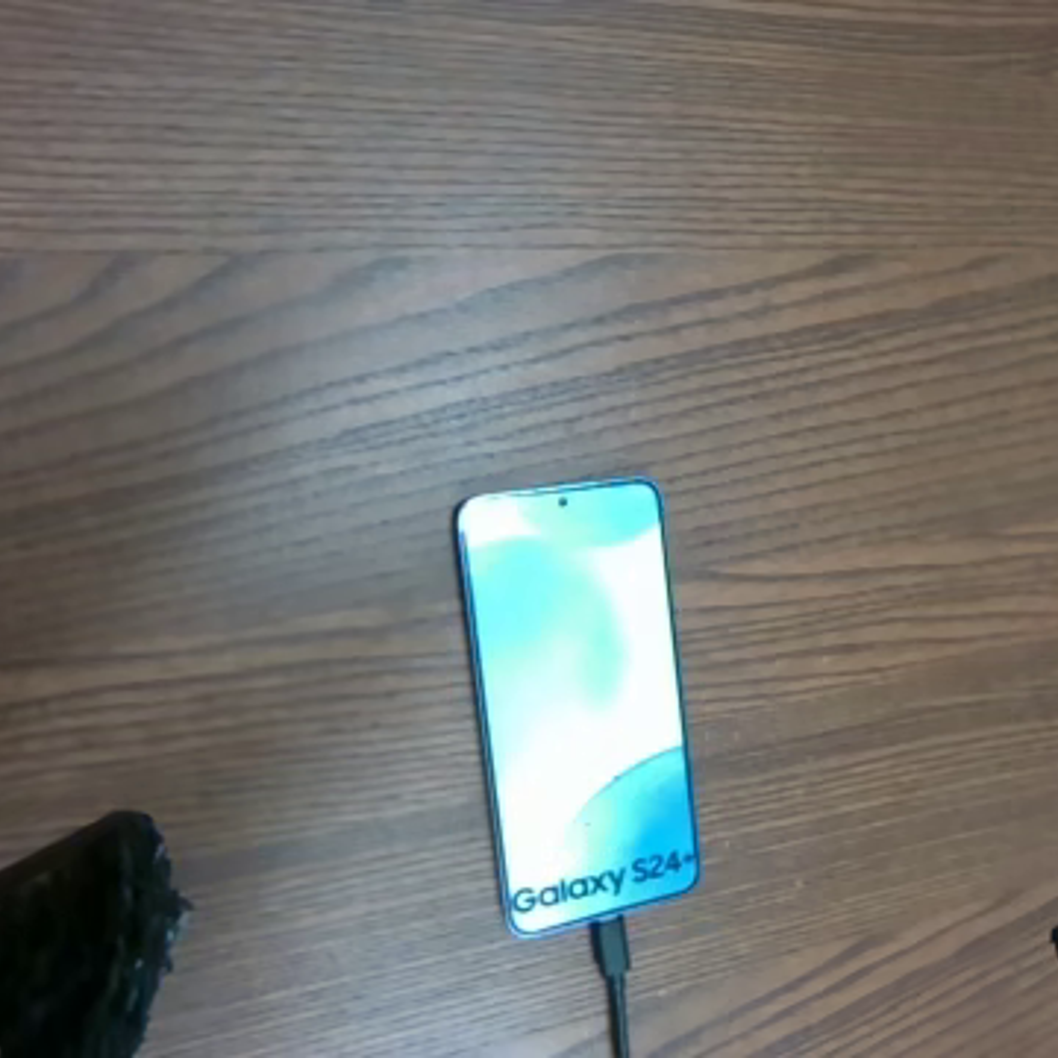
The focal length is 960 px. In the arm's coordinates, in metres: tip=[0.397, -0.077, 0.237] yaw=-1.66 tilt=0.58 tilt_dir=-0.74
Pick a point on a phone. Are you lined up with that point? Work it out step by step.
Phone: at (559, 545)
Where the gripper would land: (368, 625)
Offset right in the picture ~ 0.065 m
Offset up in the picture ~ 0.028 m
Picture right, in the arm's axes = (cos(yaw), sin(yaw)) = (cos(-1.66), sin(-1.66)) = (-0.089, -0.996)
Picture up, in the arm's axes = (-sin(yaw), cos(yaw)) = (0.996, -0.089)
Move = offset right * picture right + offset up * picture up = 0.065 * (-0.089, -0.996) + 0.028 * (0.996, -0.089) = (0.022, -0.067) m
Target = tip + move = (0.397, -0.077) + (0.022, -0.067) = (0.419, -0.144) m
Distance to move = sqrt(0.022**2 + (-0.067)**2) = 0.071 m
Lined up (within 0.02 m)? 0.071 >= 0.02, so no
